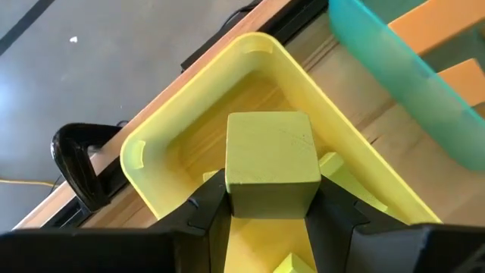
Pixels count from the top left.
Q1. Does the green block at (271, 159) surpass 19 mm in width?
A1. yep

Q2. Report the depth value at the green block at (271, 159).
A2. 87 mm

